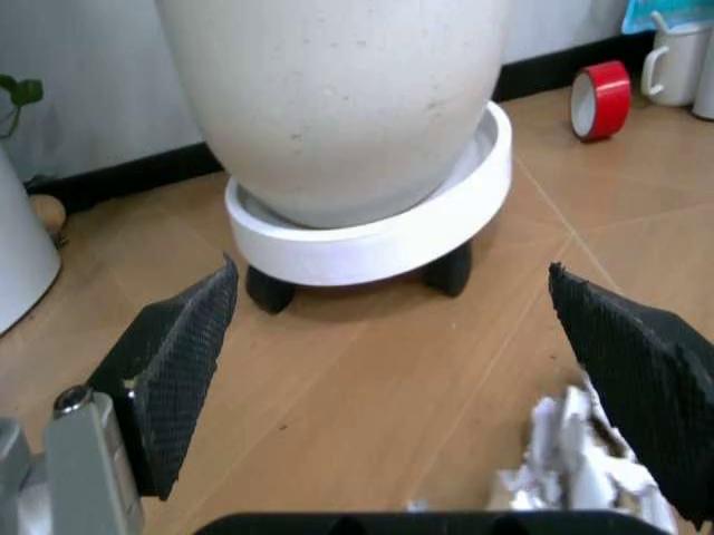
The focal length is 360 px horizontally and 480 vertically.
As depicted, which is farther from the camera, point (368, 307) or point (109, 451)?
point (368, 307)

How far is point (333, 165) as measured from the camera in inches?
13.35

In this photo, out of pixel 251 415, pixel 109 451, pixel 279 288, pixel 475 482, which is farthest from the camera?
pixel 279 288

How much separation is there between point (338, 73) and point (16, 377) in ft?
1.81

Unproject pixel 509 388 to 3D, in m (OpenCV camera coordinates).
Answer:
(0.145, 0.082, 0.337)

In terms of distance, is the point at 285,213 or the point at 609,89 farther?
the point at 609,89

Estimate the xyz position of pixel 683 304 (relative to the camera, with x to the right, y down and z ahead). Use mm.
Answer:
(333, 25, 361)

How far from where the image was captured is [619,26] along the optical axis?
0.76 m

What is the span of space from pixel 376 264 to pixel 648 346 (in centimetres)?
29.7

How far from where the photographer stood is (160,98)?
83.2cm

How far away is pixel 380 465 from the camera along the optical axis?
0.31 meters

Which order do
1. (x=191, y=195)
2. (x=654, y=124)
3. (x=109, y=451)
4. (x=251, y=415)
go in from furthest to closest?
(x=191, y=195)
(x=654, y=124)
(x=251, y=415)
(x=109, y=451)

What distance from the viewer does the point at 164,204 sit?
0.82m

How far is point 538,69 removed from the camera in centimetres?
79.5

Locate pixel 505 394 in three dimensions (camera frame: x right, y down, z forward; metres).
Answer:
(0.140, 0.086, 0.334)

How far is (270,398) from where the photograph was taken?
38.6 cm

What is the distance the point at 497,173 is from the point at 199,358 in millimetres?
385

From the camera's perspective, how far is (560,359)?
34.7 centimetres

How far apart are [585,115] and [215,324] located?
69.2cm

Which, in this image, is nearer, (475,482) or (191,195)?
(475,482)

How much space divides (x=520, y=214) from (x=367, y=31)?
0.34 metres

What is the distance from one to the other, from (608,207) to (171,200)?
851mm

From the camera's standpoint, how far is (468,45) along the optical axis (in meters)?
0.32
